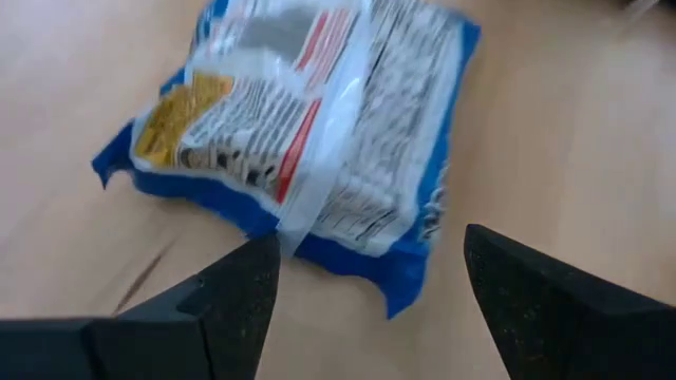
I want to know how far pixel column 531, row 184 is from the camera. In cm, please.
16.8 centimetres.
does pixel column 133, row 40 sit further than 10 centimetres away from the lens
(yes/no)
Yes.
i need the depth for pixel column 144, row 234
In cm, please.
12.9 centimetres.
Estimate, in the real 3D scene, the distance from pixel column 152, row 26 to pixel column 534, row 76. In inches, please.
8.0 inches.
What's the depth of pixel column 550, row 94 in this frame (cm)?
19.2 centimetres.
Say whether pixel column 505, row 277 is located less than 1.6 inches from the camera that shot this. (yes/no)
No.
